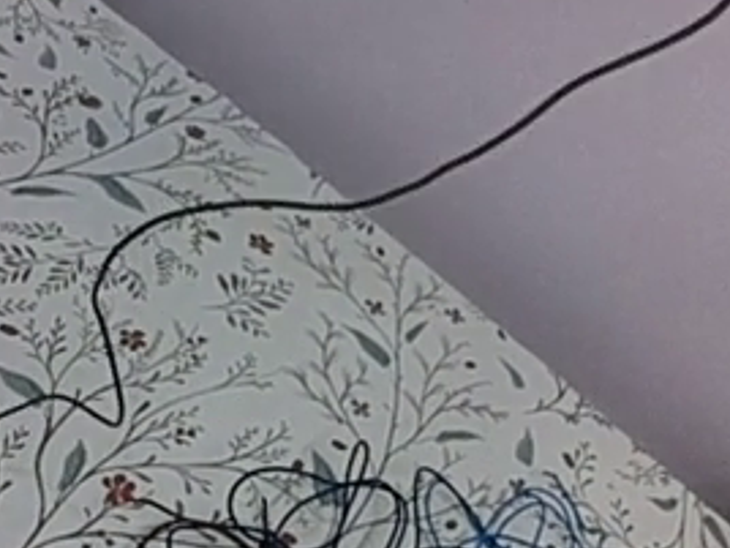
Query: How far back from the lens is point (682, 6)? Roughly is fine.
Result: 54cm
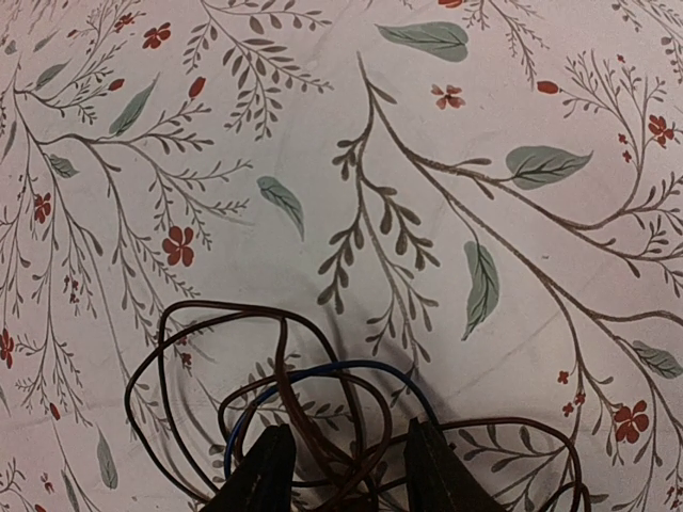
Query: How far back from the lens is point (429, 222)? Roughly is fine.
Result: 10cm
